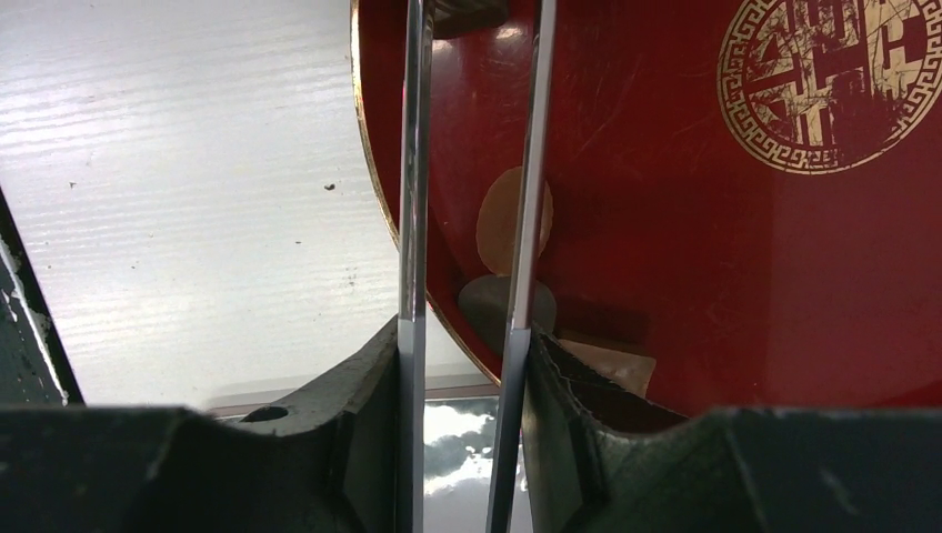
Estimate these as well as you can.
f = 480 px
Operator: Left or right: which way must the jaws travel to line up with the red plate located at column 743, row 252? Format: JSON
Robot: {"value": "right"}
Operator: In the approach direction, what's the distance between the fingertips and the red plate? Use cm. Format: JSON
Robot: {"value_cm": 3.2}
